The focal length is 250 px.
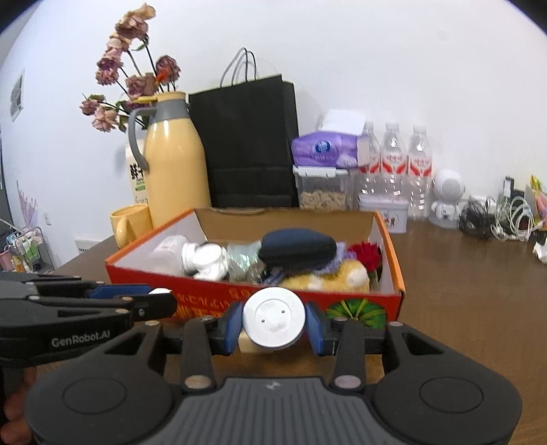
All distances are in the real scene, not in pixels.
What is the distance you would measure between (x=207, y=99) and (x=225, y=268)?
1.465 feet

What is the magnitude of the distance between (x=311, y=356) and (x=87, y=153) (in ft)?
3.841

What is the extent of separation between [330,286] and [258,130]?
40.2 cm

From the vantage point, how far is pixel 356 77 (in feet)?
1.591

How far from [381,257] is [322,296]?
12.9 centimetres

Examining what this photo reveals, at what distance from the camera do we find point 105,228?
0.962 m

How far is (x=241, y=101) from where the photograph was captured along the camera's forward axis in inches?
19.39

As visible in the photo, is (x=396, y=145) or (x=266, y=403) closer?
(x=266, y=403)

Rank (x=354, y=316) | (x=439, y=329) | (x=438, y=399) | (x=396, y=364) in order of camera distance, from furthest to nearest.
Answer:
(x=439, y=329)
(x=354, y=316)
(x=396, y=364)
(x=438, y=399)

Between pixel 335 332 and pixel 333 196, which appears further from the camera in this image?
pixel 333 196

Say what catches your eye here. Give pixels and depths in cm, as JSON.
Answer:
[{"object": "round white disc", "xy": [274, 322], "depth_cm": 13.3}, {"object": "yellow plush", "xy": [325, 277], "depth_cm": 24.0}]

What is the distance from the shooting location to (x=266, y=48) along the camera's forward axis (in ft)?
1.670

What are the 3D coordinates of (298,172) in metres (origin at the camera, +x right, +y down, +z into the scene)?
(0.049, -0.150, 0.491)

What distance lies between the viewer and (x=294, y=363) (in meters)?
0.214

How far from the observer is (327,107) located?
1.772 ft

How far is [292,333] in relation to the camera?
0.419ft

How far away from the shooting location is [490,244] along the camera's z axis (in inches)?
15.61

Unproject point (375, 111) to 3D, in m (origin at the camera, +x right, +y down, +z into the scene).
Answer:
(0.240, -0.323, 0.507)
